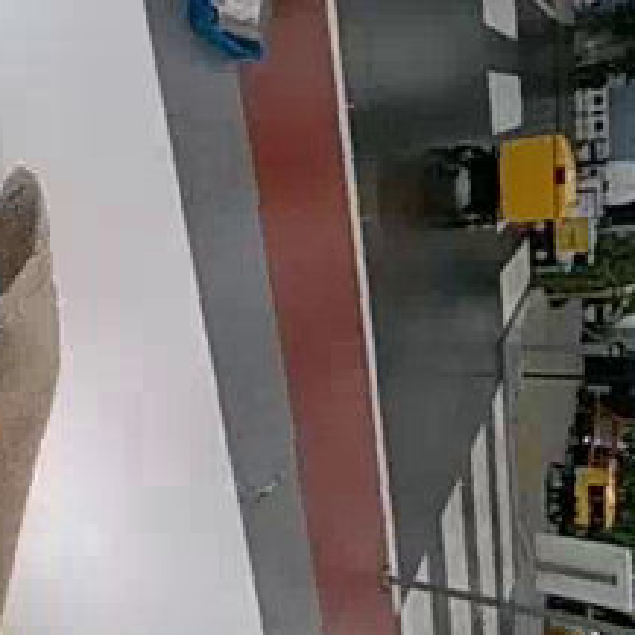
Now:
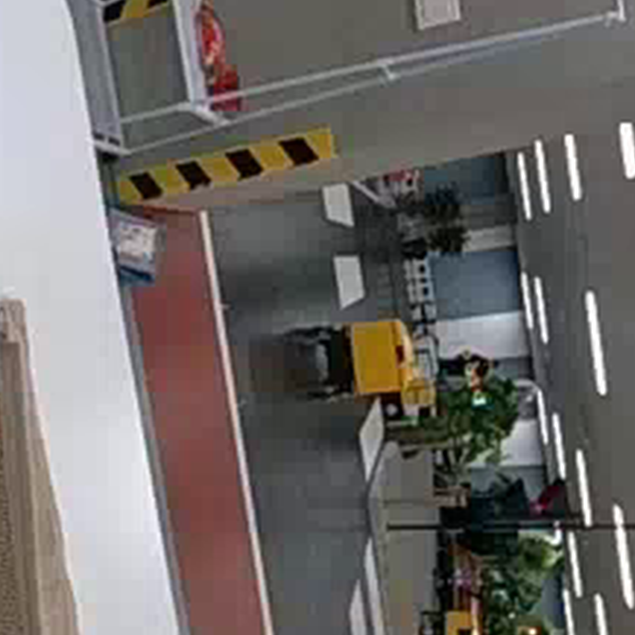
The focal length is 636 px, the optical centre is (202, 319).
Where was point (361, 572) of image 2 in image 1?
[488, 416]
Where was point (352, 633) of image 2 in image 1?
[472, 474]
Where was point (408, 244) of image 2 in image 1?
[584, 69]
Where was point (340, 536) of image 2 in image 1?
[469, 378]
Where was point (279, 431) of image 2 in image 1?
[407, 257]
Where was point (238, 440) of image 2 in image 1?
[359, 258]
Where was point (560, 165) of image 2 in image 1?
out of view
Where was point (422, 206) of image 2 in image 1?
[609, 20]
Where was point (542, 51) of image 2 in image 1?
out of view
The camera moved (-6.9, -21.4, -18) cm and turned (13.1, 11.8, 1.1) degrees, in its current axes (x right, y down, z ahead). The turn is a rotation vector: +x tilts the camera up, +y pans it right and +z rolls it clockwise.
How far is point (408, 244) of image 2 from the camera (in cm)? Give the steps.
In image 1: (584, 69)
Lens distortion: small
Without the rotation = (584, 69) rotated by (-13.1, -11.8, -1.1) degrees = (405, 235)
Parallax in y = 235 - 244 = -9 px, too small to triangulate
Depth ≈ 1340.7 cm
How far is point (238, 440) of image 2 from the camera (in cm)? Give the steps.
In image 1: (359, 258)
Lens distortion: small
Without the rotation = (359, 258) rotated by (-13.1, -11.8, -1.1) degrees = (225, 403)
Parallax in y = 403 - 440 = -37 px
Pixels from centre = 403 - 319 = 84 px
Depth = (focal length * move down - pixels from centre * move ahead) / parallax = (636 * (-21.4) - 84 * (-18)) / (-37) = (-13610.4 - (-1512)) / (-37) = -12098.4 / (-37) = 327.0 cm
